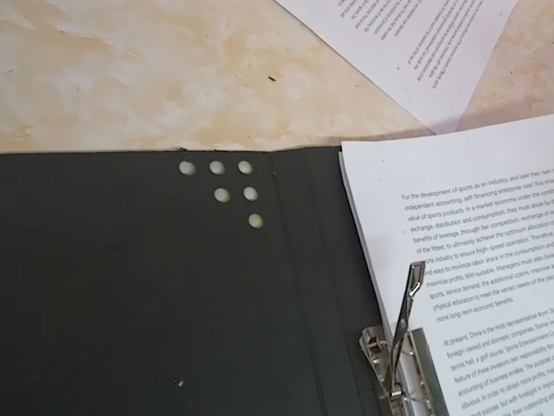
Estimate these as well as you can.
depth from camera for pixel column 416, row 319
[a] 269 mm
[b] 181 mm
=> a
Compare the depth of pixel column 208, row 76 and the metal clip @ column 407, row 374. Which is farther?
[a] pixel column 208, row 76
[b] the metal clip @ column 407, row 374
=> a
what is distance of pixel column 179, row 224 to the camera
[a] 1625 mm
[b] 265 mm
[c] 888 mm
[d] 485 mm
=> b
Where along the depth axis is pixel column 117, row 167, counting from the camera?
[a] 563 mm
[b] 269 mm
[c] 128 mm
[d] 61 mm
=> b
